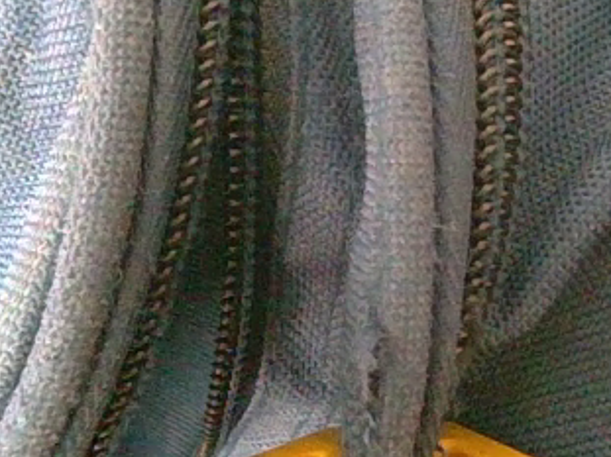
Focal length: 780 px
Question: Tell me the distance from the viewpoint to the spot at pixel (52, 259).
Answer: 81 millimeters

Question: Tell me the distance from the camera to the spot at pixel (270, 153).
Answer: 94 millimeters

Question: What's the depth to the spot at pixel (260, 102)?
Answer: 91 millimeters

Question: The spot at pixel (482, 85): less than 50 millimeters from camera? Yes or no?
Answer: no

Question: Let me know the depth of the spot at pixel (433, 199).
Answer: 74 millimeters

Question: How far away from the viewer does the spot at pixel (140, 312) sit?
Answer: 86 millimeters

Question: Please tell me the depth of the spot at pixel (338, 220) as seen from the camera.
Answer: 95 millimeters

